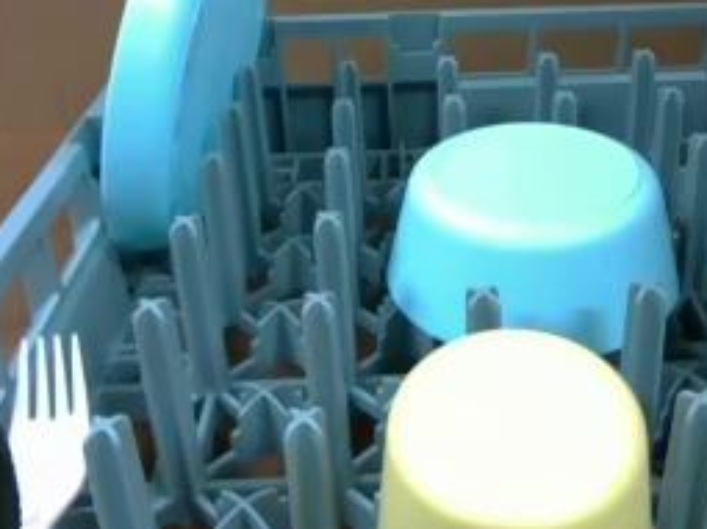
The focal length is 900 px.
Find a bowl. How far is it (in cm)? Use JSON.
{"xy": [530, 209], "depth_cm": 32.4}
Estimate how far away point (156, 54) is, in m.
0.336
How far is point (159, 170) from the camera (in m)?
0.350
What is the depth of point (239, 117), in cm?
42.3
